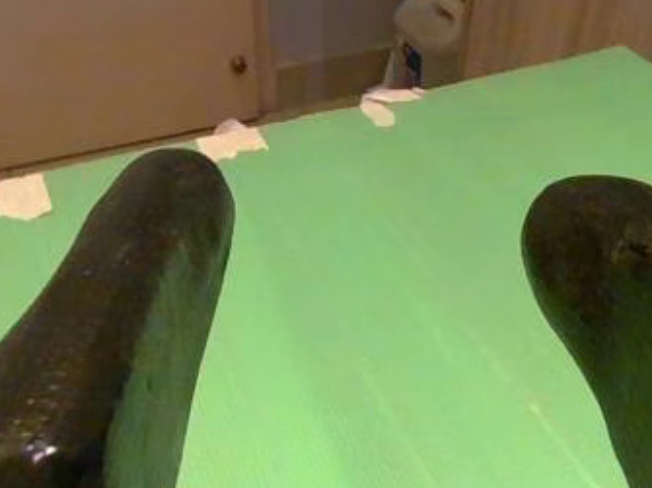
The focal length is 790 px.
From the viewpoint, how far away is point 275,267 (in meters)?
0.437

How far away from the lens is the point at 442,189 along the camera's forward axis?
0.489 meters

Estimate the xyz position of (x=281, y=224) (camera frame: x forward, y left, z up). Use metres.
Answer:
(0.465, 0.027, 0.012)

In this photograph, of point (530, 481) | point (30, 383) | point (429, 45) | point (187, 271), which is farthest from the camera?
point (429, 45)

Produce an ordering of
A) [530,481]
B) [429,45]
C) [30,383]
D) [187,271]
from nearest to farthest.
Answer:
[30,383] < [187,271] < [530,481] < [429,45]

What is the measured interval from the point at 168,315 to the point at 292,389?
11.98 inches

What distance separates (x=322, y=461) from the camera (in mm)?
341

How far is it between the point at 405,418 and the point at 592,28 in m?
0.642

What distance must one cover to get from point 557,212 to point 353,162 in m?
0.422

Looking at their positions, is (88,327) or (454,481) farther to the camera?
(454,481)

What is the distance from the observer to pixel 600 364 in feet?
0.292

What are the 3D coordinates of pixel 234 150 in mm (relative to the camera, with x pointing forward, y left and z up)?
(526, 62, 63)

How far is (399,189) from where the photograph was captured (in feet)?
1.605

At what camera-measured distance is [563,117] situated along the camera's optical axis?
557 millimetres

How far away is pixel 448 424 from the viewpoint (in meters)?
0.354

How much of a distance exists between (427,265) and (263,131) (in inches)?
6.73

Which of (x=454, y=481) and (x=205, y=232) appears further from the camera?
(x=454, y=481)

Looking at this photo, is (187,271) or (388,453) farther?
(388,453)

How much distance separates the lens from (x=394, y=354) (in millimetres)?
386

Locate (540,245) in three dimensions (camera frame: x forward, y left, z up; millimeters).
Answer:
(100, -27, 0)

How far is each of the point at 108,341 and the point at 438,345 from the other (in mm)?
337

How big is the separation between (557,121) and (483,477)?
0.301 metres

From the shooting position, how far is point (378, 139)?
21.03 inches
